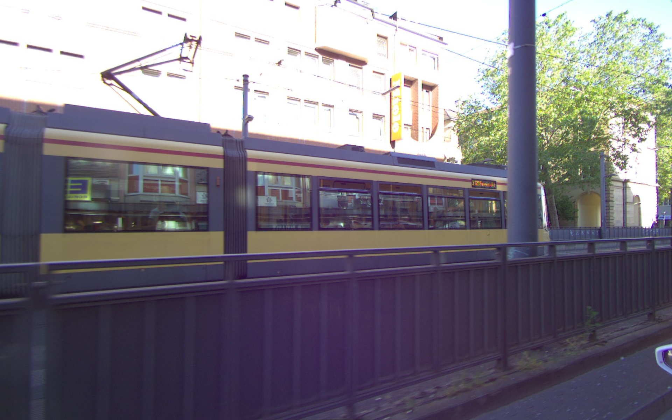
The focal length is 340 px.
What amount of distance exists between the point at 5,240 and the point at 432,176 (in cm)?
953

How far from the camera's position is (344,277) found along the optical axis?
916 centimetres

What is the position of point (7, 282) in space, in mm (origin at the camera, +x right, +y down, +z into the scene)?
(-5276, 1077, 5499)

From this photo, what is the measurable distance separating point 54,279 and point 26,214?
3.65ft

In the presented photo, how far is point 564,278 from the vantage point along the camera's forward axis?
3.20 m

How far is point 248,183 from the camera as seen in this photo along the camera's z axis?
7461 millimetres

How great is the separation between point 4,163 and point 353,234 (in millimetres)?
6723

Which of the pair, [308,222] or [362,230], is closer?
[308,222]

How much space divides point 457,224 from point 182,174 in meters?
8.05

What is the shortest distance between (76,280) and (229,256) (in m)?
2.60

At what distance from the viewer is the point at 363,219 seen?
9.17 meters

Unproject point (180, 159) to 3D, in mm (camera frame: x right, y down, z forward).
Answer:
(-3124, -1009, 6804)

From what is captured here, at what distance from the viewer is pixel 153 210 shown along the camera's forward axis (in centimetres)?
657

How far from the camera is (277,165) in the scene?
781cm

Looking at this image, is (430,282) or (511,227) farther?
(430,282)

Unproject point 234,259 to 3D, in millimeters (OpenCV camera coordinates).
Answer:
(-2215, 959, 7321)

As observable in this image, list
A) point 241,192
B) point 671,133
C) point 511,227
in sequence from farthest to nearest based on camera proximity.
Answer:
point 671,133 → point 241,192 → point 511,227

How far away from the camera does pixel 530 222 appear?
10.5 ft

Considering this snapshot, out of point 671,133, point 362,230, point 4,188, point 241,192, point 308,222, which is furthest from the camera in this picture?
point 671,133

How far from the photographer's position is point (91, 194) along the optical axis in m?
5.97

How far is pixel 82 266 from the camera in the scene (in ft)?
19.5

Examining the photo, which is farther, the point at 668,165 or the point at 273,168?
the point at 668,165

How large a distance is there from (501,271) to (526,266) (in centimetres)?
39
